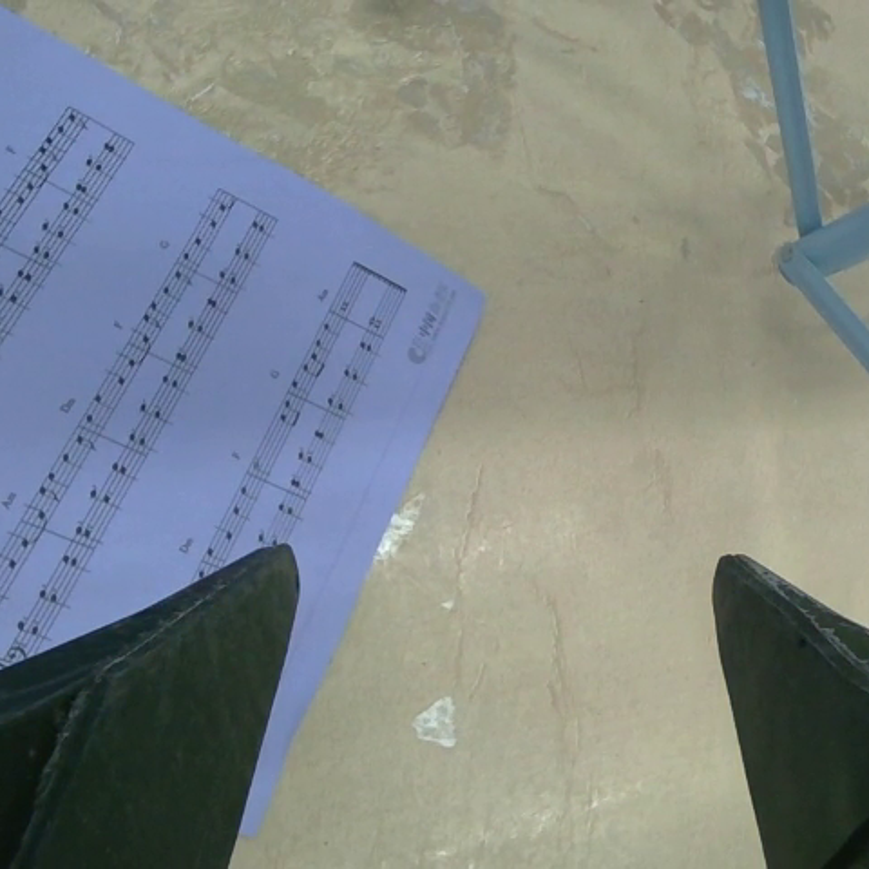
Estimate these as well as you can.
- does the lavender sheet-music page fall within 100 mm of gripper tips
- Nope.
